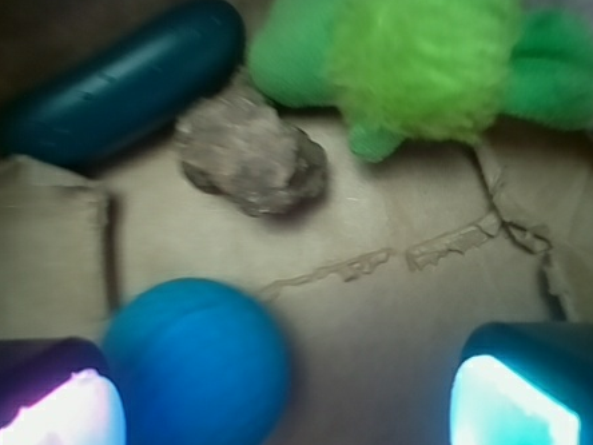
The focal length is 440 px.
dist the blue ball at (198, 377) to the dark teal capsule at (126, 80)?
roughly 71 millimetres
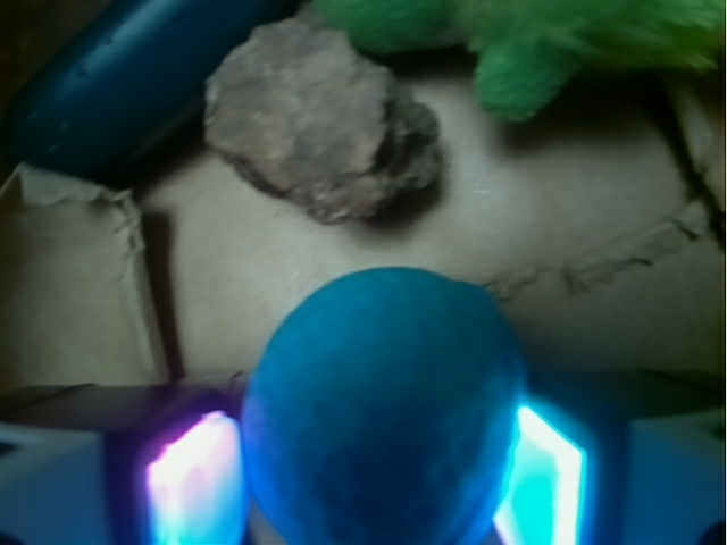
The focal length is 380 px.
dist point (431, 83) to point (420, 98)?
roughly 3 millimetres
